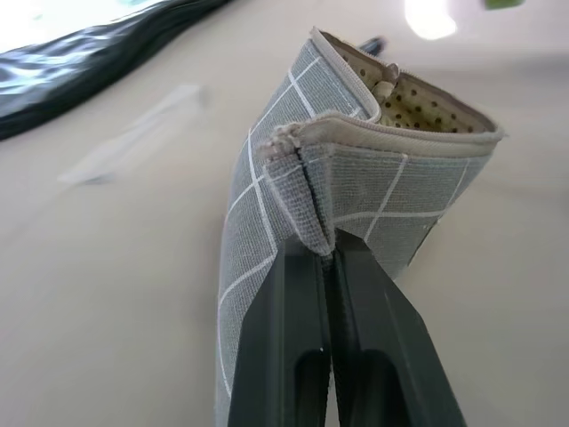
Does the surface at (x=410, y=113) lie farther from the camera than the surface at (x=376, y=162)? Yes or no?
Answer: Yes
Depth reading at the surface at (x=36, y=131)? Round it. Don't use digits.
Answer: Thirty-five centimetres
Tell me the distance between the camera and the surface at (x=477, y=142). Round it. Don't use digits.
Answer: Thirteen centimetres
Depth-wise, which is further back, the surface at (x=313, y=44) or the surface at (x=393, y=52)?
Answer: The surface at (x=393, y=52)
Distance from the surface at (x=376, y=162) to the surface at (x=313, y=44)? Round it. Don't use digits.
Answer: Eight centimetres
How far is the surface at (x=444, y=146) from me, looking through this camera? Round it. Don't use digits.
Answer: Eleven centimetres
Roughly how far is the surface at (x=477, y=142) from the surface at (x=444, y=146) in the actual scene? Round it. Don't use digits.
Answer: Two centimetres
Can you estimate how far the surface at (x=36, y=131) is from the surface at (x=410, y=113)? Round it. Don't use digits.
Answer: Thirty-six centimetres
